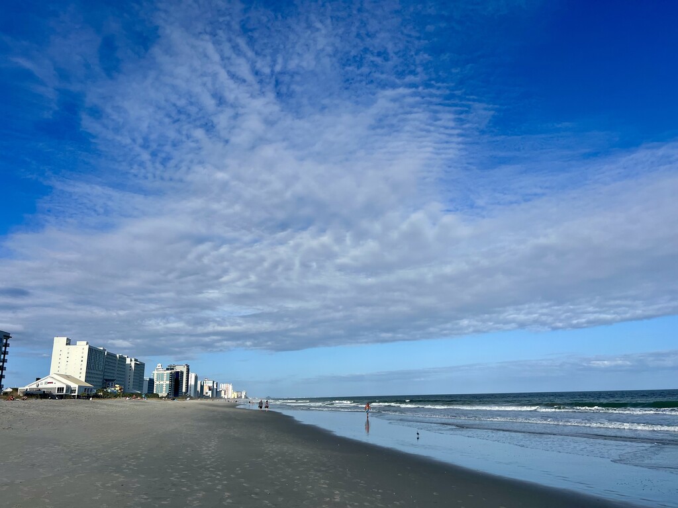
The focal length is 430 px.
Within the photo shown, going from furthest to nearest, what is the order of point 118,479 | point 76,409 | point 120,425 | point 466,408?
1. point 466,408
2. point 76,409
3. point 120,425
4. point 118,479

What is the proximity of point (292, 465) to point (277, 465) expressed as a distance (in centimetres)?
59

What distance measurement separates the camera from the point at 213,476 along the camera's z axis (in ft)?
43.4

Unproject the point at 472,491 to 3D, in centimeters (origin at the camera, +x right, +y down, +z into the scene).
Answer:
(416, 740, 1352)

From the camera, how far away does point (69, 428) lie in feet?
81.7

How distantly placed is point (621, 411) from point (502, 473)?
177ft

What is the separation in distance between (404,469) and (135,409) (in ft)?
181

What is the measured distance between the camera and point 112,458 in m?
15.7

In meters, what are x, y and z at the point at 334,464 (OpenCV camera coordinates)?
(-0.20, 8.51, 17.50)

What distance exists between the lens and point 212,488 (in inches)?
458

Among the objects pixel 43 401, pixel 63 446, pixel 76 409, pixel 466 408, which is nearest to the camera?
pixel 63 446

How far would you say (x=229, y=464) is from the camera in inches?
623

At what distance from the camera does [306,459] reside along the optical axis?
60.6 feet

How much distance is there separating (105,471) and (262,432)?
66.2ft

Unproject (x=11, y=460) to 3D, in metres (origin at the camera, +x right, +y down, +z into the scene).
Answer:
(-10.58, 6.66, 14.01)

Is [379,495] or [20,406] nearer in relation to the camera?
[379,495]

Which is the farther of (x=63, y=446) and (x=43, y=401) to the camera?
(x=43, y=401)

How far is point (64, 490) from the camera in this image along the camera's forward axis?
1046 cm

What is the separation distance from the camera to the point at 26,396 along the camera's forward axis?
67.3m

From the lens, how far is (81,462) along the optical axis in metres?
14.4

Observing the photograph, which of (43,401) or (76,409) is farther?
(43,401)

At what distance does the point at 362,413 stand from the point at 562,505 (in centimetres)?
6093

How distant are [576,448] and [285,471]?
726 inches
